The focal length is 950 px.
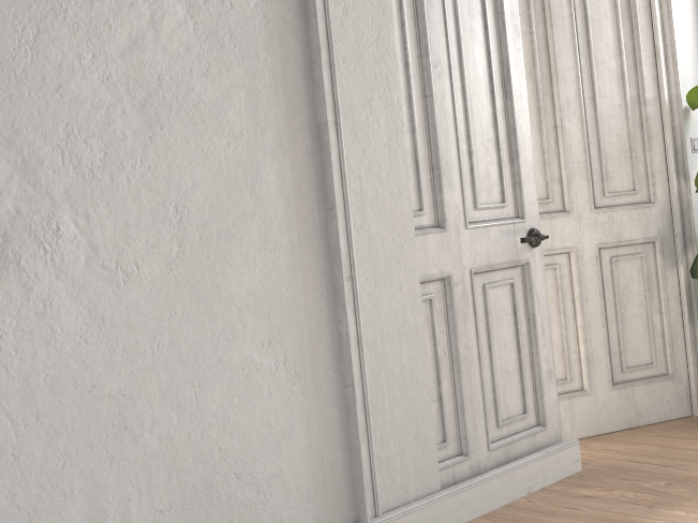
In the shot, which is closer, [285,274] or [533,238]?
[285,274]

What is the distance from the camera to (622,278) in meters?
4.60

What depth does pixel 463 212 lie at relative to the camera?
363cm

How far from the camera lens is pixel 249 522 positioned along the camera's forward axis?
2.88 meters

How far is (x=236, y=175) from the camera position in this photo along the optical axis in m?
2.89

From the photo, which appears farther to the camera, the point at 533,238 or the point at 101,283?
the point at 533,238

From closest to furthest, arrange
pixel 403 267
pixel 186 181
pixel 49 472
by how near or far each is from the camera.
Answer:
1. pixel 49 472
2. pixel 186 181
3. pixel 403 267

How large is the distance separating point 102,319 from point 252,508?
76 cm

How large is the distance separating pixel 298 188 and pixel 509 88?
124 centimetres

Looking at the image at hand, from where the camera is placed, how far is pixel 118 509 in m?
2.60

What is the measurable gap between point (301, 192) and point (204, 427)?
798mm

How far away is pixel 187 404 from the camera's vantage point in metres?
2.75

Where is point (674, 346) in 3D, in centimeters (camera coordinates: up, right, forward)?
(-42, 161, 468)

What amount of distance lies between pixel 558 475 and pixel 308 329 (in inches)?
56.2

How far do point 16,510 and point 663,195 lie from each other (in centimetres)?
340

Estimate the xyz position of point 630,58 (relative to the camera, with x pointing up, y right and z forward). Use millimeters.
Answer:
(1003, 1394, 4617)

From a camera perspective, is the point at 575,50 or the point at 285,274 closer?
the point at 285,274

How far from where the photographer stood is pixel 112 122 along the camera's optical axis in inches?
103

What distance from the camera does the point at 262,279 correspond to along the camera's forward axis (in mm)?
2946

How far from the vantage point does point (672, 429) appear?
4.50 metres

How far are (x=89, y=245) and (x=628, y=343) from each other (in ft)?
9.63

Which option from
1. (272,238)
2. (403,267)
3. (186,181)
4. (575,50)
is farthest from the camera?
(575,50)

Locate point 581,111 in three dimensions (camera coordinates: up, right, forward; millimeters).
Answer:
(717, 1116, 4500)
